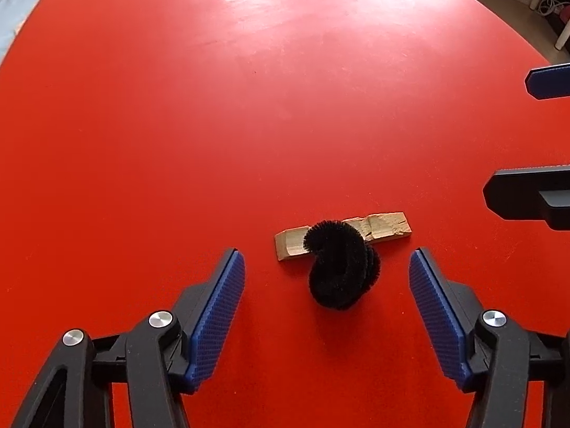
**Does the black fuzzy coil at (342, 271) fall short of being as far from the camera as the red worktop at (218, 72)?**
yes

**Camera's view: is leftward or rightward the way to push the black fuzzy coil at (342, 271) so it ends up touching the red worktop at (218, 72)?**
leftward

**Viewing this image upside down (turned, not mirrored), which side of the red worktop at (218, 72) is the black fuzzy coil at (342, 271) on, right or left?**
left

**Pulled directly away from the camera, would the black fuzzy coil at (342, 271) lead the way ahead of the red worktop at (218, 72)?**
no

